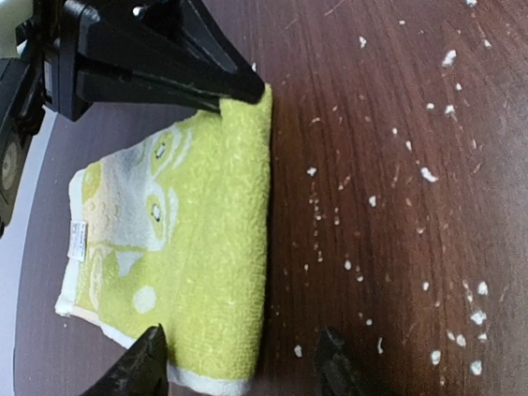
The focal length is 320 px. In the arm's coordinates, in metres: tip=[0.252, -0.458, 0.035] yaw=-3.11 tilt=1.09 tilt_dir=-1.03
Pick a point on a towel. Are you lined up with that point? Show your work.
Towel: pixel (172, 208)
Going straight down, the gripper lands at: (261, 342)
Gap right in the picture: about -0.050 m
Gap up in the picture: about 0.062 m
Picture right, in the arm's axes = (cos(yaw), sin(yaw)) = (cos(-3.11), sin(-3.11)) = (-1.000, -0.032)
Picture up, in the arm's axes = (-sin(yaw), cos(yaw)) = (0.032, -1.000)
Move = gap right * picture right + gap up * picture up = -0.050 * (-1.000, -0.032) + 0.062 * (0.032, -1.000) = (0.052, -0.060) m
Target = tip + move = (0.252, -0.458) + (0.052, -0.060) = (0.304, -0.518) m
Distance to move = sqrt(0.052^2 + (-0.060)^2) = 0.079 m
Lined up (within 0.02 m)? 0.079 >= 0.02, so no
